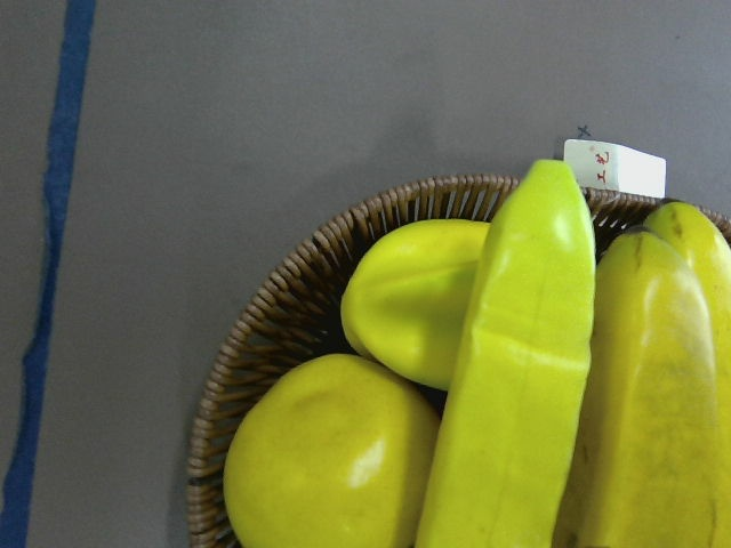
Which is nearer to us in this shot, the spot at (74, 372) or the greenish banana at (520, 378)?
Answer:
The greenish banana at (520, 378)
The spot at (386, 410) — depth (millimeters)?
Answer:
176 mm
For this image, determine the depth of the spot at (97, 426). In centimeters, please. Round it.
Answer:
21 cm
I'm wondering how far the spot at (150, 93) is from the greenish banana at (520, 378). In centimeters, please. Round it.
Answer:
18 cm
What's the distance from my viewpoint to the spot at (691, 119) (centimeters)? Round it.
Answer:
30 cm
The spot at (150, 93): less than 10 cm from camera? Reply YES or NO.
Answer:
NO
